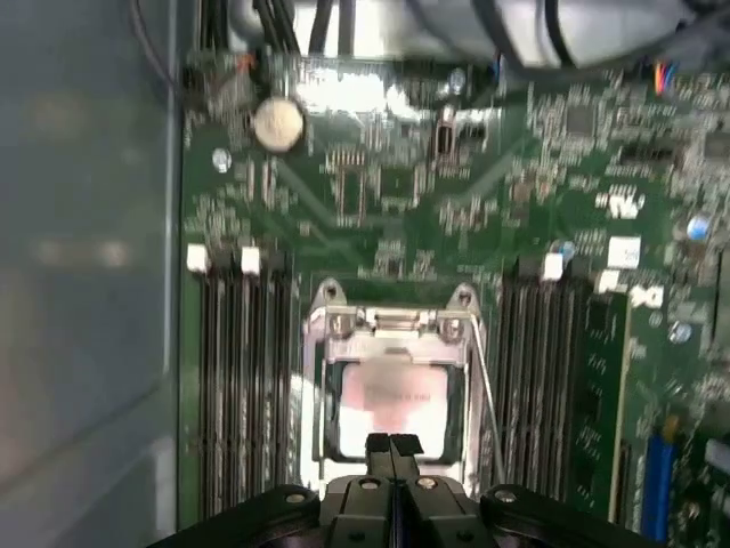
Depth comparison between point column 698, row 408 and point column 136, row 452: which is farther?
(a) point column 136, row 452
(b) point column 698, row 408
Answer:
b
Could you work out the distance between the cpu at pixel column 394, row 394 and the green motherboard at pixel column 376, row 206?
(a) 7.8 centimeters
(b) 4.9 centimeters
Answer:
a
What's the depth of the green motherboard at pixel column 376, row 206 in this frame?
(a) 18.8 centimeters
(b) 31.1 centimeters
(c) 11.4 centimeters
Answer:
a
Let me know the depth of the cpu at pixel column 394, row 394.
(a) 29.1 centimeters
(b) 7.5 centimeters
(c) 11.8 centimeters
(d) 18.5 centimeters
Answer:
d
What's the camera depth reading for point column 257, row 429?
(a) 19.1 centimeters
(b) 28.4 centimeters
(c) 12.9 centimeters
Answer:
a
I'd like the distance from the camera to point column 349, row 156.
(a) 18.7 centimeters
(b) 40.6 centimeters
(c) 3.9 centimeters
(d) 8.6 centimeters
Answer:
a
How far from point column 136, row 452 is point column 257, row 429?
(a) 8.6 centimeters
(b) 4.7 centimeters
Answer:
b
how far away is point column 329, row 285 from the camera in this shot
(a) 31.3 centimeters
(b) 19.0 centimeters
Answer:
b
